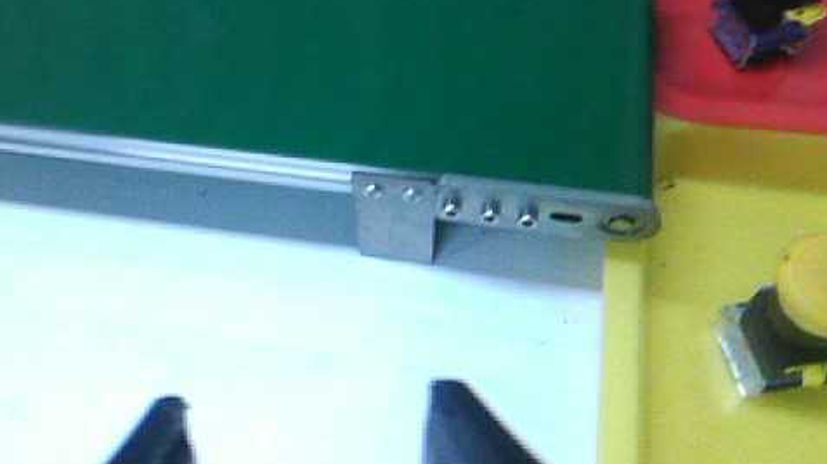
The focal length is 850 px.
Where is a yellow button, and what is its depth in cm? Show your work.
Location: (819, 270)
Edge pixels: (818, 236), (818, 335)
Size in pixels = 335 − 236 = 99 px
Physical size ≈ 3.4 cm
Depth = focal length × physical size / size in pixels = 850 × 3.4 / 99 = 29.2 cm
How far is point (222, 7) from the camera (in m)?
0.376
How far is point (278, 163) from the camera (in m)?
0.338
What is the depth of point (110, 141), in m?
0.349
